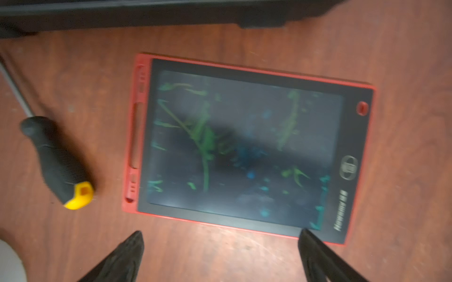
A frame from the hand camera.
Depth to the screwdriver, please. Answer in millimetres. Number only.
141
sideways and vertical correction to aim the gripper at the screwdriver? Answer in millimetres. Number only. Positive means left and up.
(+141, +2)
